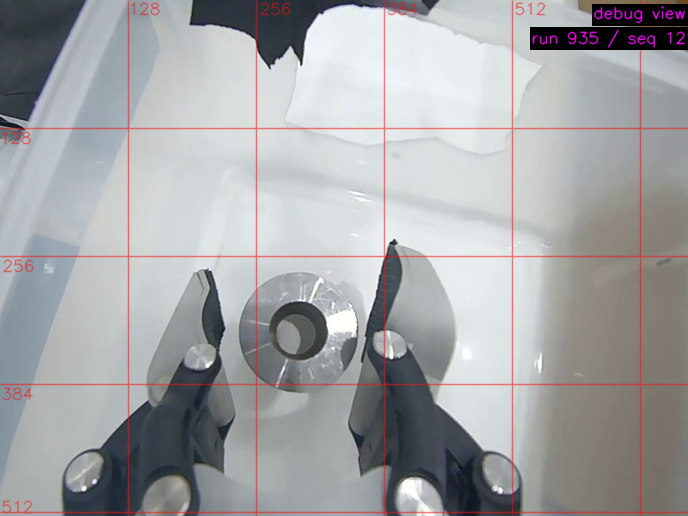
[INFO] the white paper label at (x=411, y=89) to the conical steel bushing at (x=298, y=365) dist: 94 millimetres
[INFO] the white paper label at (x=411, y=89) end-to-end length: 70 millimetres
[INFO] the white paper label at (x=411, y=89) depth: 104 millimetres
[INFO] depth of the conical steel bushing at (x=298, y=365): 105 millimetres
